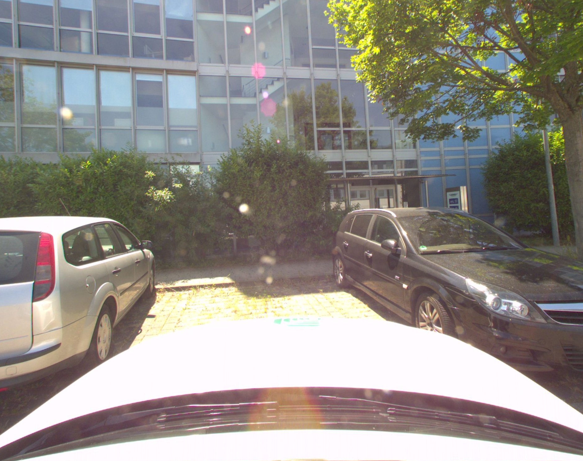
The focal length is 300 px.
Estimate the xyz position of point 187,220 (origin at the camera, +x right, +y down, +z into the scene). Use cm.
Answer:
(-272, -28, 796)

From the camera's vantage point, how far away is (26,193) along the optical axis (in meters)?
7.74

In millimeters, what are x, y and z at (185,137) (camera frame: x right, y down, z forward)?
(-4208, -3661, 11796)

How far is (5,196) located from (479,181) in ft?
56.3

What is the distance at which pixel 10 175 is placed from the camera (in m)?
7.67

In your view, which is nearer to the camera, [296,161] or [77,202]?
[77,202]

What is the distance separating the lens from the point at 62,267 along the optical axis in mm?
2539

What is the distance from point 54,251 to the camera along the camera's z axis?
101 inches

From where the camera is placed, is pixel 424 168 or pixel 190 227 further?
pixel 424 168

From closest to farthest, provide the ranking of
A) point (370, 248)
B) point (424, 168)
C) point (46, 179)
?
point (370, 248), point (46, 179), point (424, 168)

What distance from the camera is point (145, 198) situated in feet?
25.5

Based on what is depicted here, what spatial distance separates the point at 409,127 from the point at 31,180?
385 inches

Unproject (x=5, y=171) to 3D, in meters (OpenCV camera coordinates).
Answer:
(-7.20, -1.48, 7.59)

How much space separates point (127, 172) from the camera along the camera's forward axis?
24.6 feet

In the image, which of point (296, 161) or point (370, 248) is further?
point (296, 161)

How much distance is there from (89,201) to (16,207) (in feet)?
6.68

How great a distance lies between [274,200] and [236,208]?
43.2 inches

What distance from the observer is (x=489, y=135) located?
13.8 m

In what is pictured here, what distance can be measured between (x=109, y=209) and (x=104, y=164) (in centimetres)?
120

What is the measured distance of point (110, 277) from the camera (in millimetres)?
3249

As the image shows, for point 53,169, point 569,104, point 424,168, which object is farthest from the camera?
point 424,168

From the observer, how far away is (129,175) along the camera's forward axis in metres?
7.61

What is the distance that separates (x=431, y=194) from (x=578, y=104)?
873 centimetres
